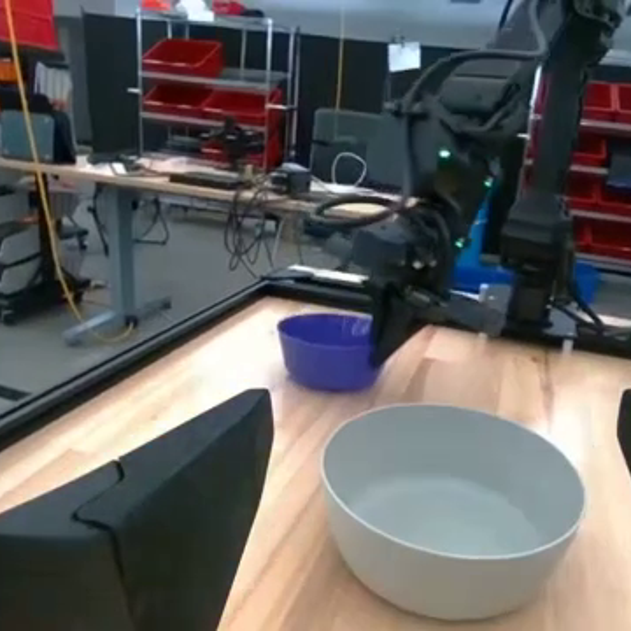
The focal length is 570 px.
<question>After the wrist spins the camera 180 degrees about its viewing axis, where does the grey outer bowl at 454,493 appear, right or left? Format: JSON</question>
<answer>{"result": "left"}</answer>
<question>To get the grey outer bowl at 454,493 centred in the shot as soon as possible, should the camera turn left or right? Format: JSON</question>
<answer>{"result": "right"}</answer>
